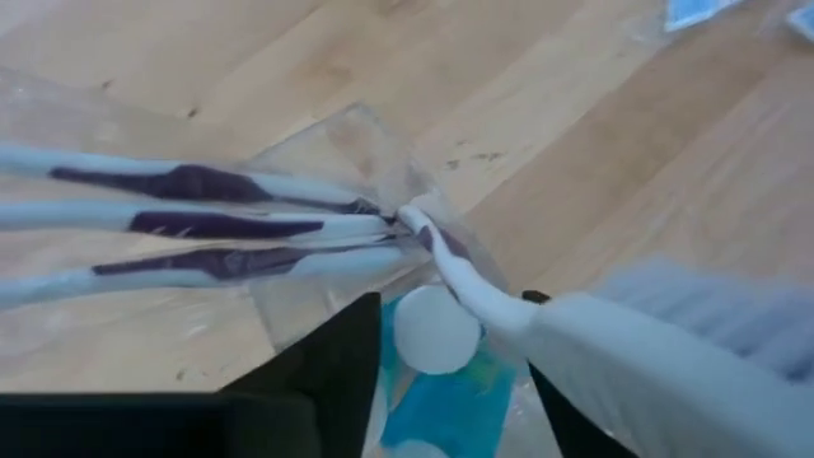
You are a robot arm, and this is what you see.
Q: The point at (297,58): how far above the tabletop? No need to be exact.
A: 0 millimetres
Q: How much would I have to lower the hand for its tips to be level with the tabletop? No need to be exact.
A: 91 millimetres
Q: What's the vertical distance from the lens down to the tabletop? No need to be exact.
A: 202 millimetres
